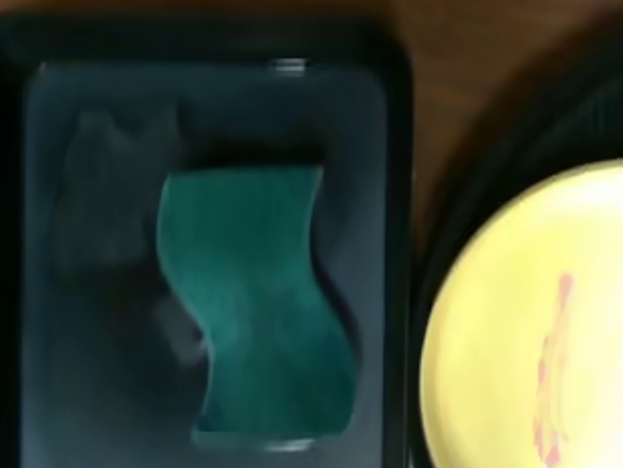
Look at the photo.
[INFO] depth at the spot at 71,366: 30.7 cm.
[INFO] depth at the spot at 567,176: 26.9 cm.
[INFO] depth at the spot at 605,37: 29.7 cm.
